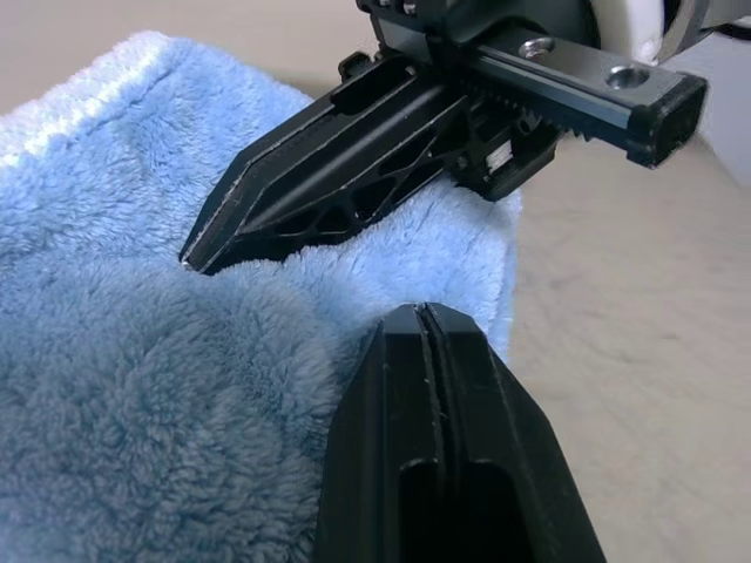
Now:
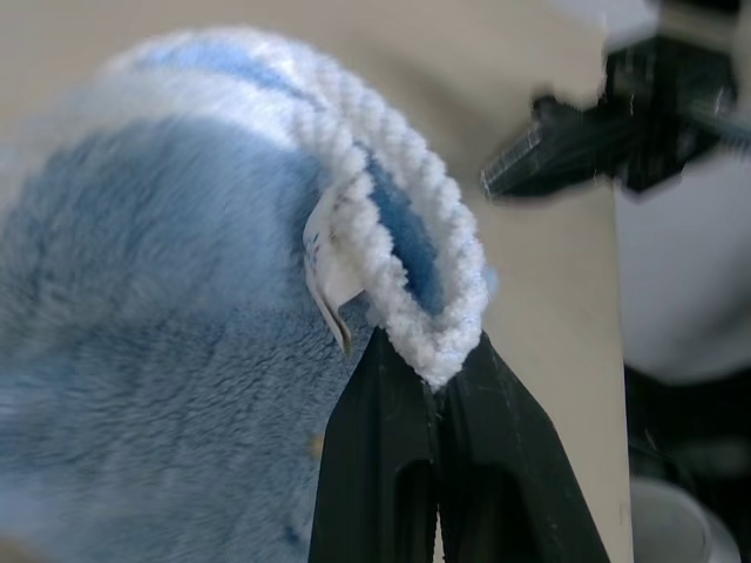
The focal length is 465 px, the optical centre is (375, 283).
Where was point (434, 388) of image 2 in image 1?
moved
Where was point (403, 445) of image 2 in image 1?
on the gripper
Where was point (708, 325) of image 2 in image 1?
out of view
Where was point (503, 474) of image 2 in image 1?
on the gripper
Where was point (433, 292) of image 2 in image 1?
moved
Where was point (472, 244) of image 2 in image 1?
moved
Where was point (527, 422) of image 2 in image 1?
on the gripper
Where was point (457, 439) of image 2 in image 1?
on the gripper
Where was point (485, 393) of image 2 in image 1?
on the gripper
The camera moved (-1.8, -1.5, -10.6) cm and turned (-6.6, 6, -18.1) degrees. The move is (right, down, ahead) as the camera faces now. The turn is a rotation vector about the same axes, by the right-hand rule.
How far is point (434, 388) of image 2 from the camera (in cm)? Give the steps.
Same point in image 1: it moved, so can't triangulate
Depth ~ 6.7 cm
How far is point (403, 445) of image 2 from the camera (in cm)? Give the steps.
Same point in image 1: it moves with the camera, so can't triangulate
Depth ~ 6.1 cm
